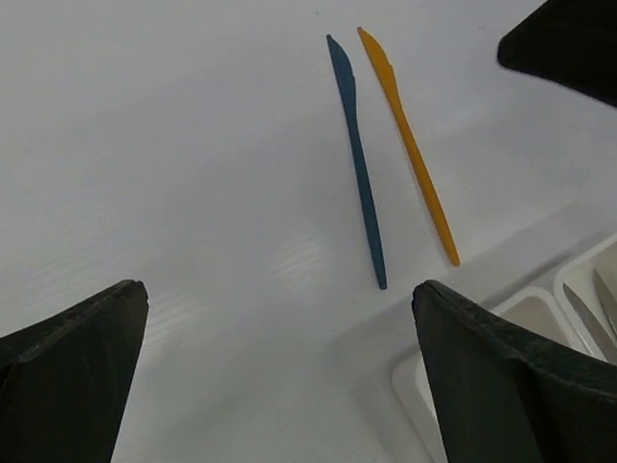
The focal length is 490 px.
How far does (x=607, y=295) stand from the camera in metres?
0.35

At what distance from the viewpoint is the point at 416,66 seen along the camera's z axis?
1.215ft

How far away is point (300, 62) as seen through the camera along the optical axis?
34.9cm

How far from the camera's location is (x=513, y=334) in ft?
0.32

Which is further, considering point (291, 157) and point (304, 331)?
point (291, 157)

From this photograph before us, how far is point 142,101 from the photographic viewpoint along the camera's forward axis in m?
0.32

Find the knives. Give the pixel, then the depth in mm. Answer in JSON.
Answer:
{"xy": [359, 165], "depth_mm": 338}

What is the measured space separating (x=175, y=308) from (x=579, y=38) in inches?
9.47

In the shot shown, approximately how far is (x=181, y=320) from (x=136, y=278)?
36mm

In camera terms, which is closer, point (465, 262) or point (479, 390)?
point (479, 390)

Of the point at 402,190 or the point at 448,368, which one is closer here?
the point at 448,368

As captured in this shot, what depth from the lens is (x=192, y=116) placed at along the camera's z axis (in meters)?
0.32

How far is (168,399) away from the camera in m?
0.28

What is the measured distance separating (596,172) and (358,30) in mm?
214

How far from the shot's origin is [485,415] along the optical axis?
9.7cm

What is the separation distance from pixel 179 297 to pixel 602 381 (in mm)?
251

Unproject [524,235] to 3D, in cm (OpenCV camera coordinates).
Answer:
(15.5, 0.3, 35.5)

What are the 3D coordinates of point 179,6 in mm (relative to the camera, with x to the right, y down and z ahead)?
(-90, -156, 340)
